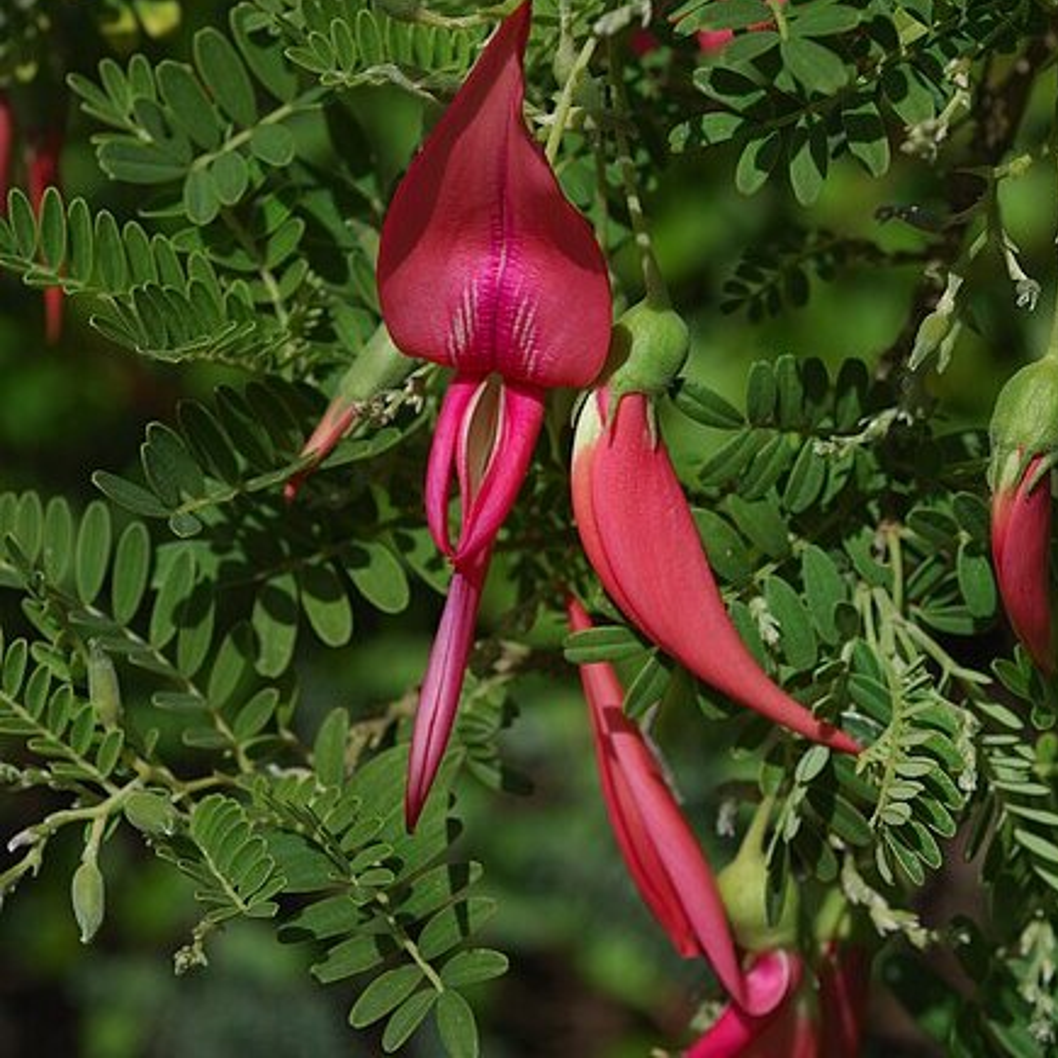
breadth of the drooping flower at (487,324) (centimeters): 2
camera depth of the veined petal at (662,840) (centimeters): 34
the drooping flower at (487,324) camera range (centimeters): 31
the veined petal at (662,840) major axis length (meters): 0.04
